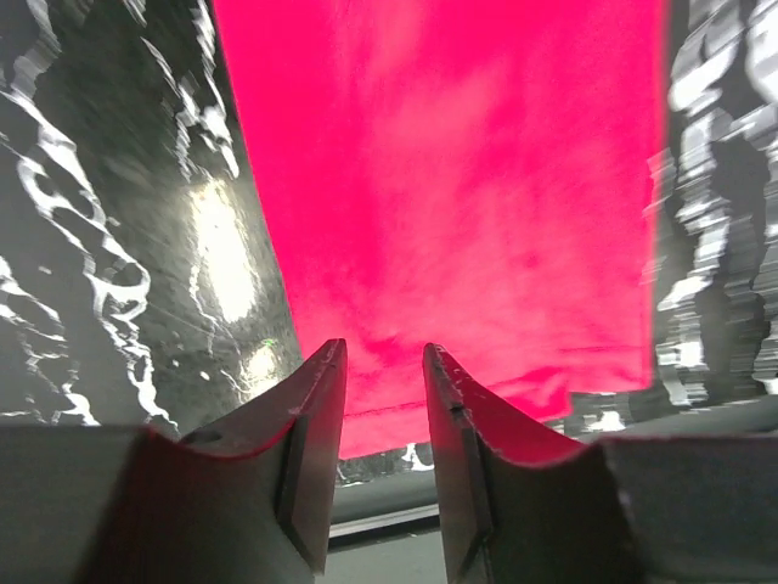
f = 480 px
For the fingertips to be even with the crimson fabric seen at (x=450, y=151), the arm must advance 4.1 in.
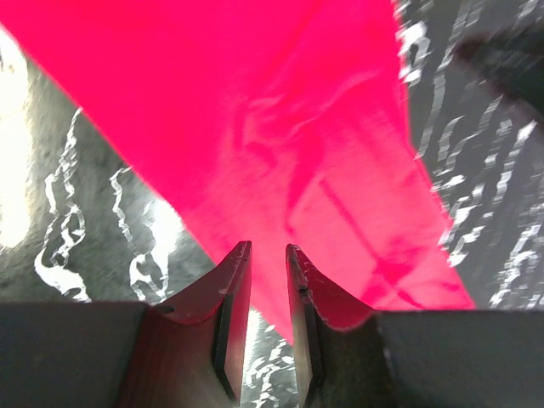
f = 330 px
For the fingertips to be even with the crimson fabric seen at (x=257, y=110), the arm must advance 4.1 in.
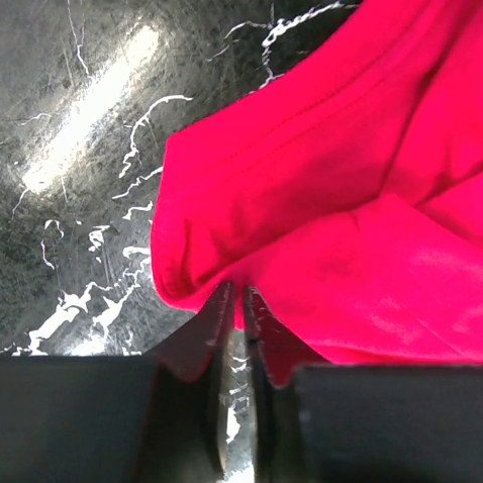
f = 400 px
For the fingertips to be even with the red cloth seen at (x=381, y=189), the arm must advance 1.2 in.
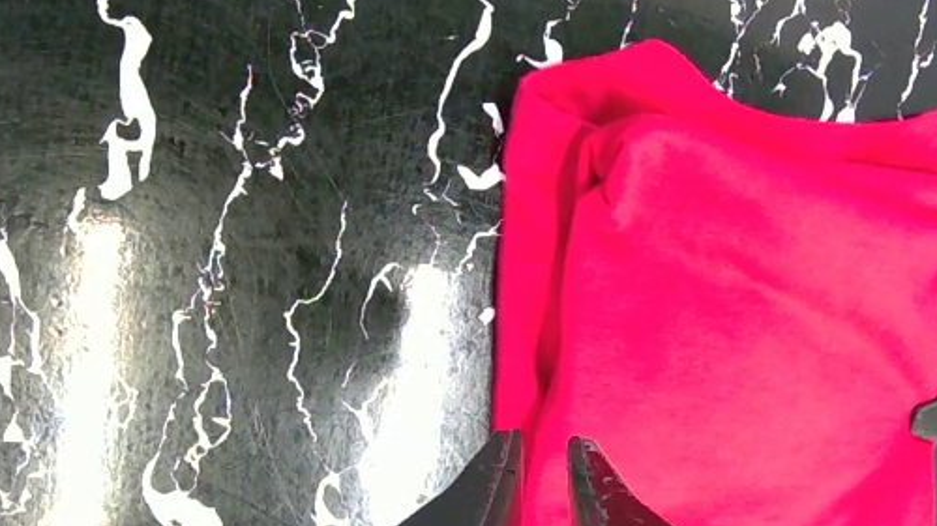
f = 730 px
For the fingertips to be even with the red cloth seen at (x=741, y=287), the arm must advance 4.5 in.
